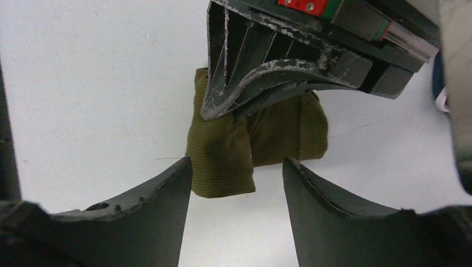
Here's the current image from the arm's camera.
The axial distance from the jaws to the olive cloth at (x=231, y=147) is 2 centimetres.
